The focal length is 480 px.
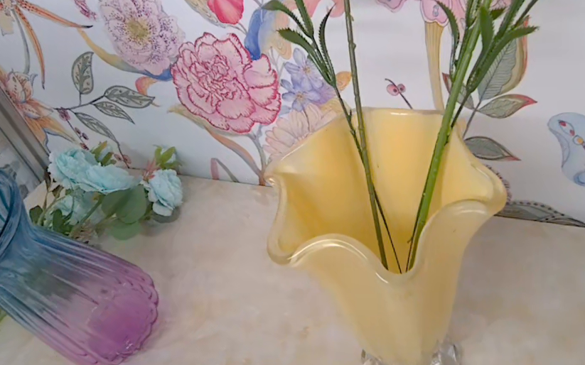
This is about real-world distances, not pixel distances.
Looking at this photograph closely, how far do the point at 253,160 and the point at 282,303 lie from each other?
19.9 centimetres

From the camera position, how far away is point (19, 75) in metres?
0.765

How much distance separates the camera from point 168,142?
0.705m

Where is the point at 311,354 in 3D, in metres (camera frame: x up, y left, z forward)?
(-0.159, -0.021, 0.473)

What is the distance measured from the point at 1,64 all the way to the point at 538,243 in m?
0.788

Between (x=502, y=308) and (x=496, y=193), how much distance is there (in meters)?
0.236

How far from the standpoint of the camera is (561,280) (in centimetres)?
44.9

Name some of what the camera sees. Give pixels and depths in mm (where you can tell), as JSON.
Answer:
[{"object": "leafy blue spray", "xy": [88, 173], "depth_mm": 644}, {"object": "yellow vase", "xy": [335, 221], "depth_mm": 348}, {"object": "blue-and-purple vase", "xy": [69, 288]}]

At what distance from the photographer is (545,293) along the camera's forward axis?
1.458 feet

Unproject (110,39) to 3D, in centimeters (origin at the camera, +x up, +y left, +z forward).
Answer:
(16.8, 22.4, 62.3)

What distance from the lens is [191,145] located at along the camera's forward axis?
68.8 centimetres

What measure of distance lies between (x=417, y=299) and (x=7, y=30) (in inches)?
27.15

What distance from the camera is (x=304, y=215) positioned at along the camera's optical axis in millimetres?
307

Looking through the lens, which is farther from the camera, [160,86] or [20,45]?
[20,45]

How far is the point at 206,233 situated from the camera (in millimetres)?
643

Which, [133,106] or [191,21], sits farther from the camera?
[133,106]

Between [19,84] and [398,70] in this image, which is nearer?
[398,70]

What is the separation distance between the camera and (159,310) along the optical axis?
572 millimetres
